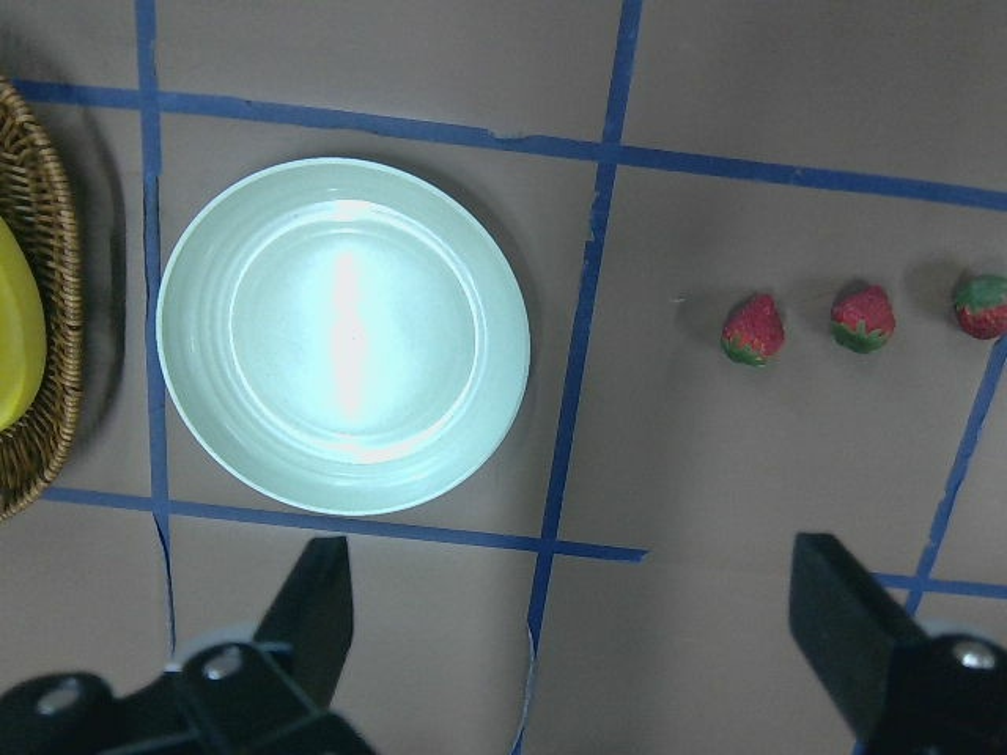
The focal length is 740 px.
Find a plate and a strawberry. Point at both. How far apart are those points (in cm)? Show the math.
Plate: pixel (343, 346), depth ≈ 40.8 cm
Strawberry: pixel (752, 329), depth ≈ 38.5 cm
Offset in the image plane ≈ 21.9 cm
Depth offset = 40.8 − 38.5 = 2.3 cm
Straight-line distance = √(offset in the image plane² + depth offset²) = √(21.9² + 2.3²) = 22.0 cm
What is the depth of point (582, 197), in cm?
38.9
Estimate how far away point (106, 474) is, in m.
0.441
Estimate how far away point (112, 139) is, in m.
0.380
